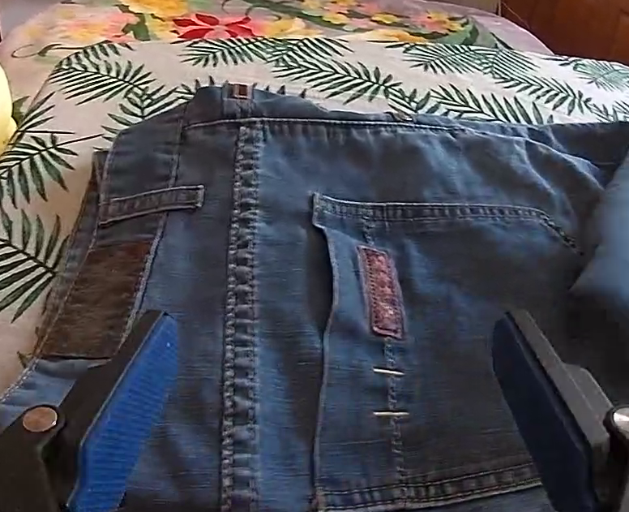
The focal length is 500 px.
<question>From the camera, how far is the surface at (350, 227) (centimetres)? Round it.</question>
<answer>I'd estimate 24 cm.</answer>
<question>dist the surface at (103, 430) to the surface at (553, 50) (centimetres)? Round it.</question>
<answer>Around 218 cm, point to point.</answer>
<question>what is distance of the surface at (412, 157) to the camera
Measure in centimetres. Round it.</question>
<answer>It's 27 cm away.</answer>
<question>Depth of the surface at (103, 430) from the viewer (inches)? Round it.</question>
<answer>Its depth is about 3 in.</answer>
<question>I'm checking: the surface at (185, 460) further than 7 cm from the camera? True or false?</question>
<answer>true</answer>
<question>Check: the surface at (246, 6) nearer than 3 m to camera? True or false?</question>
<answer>true</answer>
